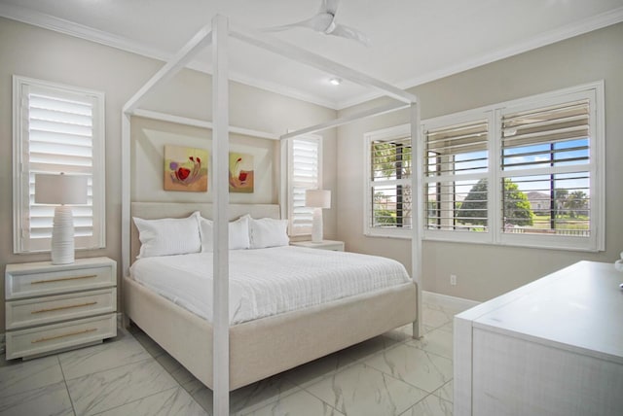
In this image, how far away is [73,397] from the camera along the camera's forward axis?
7.00 feet

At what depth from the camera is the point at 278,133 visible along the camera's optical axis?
476 centimetres

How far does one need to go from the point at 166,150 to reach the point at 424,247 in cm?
317

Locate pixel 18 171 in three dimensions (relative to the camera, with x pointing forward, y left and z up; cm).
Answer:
(289, 241, 30)

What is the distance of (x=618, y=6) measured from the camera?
2.85 meters

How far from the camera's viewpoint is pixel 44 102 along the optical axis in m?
3.03

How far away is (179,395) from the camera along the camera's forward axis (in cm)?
216

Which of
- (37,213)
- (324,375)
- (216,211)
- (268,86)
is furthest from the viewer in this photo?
(268,86)

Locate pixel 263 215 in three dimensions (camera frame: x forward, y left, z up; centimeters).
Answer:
(443, 61, -9)

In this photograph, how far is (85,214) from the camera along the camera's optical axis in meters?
3.24

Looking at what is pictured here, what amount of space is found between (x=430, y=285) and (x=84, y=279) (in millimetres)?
3593

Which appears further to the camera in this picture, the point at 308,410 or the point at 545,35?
the point at 545,35

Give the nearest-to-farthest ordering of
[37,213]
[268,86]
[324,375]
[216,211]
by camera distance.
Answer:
1. [216,211]
2. [324,375]
3. [37,213]
4. [268,86]

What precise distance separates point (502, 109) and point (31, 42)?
4.41m

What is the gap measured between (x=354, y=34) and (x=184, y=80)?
2131mm

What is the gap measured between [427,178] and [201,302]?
310 centimetres

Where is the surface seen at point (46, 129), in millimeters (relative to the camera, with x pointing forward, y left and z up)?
(3027, 2286, 675)

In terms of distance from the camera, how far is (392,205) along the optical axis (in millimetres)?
4734

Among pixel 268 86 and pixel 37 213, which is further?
pixel 268 86

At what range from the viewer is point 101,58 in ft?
10.9

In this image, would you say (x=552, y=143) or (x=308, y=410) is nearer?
(x=308, y=410)

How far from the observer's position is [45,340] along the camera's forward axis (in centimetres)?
267

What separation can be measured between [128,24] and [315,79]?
2.15m
